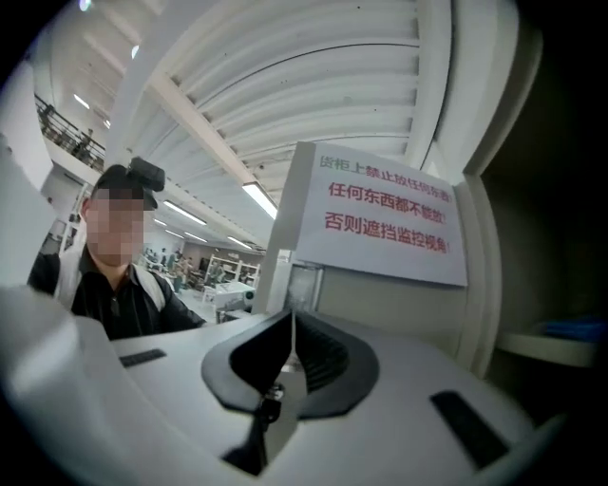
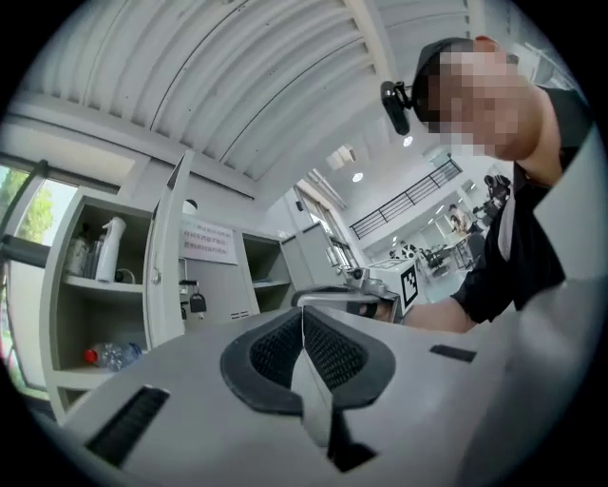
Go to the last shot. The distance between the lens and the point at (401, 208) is 5.2 metres.
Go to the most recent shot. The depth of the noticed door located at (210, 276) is 0.4 metres.
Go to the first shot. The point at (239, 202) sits 2.6 metres from the camera.
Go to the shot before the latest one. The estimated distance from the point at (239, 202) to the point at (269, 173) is 1.1 metres.
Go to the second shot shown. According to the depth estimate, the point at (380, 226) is 5.7 metres from the camera.
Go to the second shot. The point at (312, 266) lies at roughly 0.7 metres from the camera.
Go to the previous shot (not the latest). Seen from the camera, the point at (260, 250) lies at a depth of 3.9 metres.
